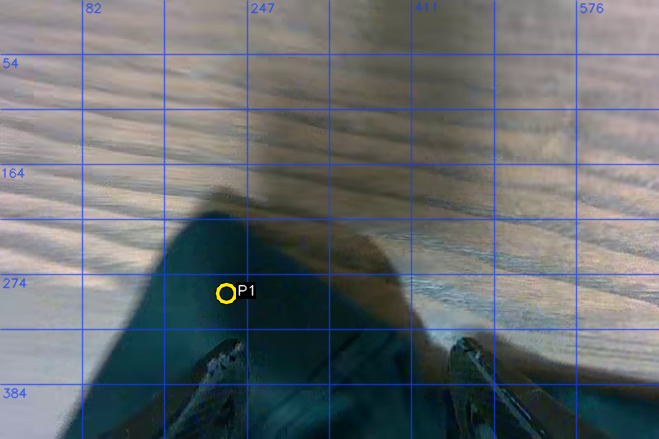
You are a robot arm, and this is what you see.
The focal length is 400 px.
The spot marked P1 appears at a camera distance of 13.7 cm.
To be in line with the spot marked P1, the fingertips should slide 4.2 cm left.
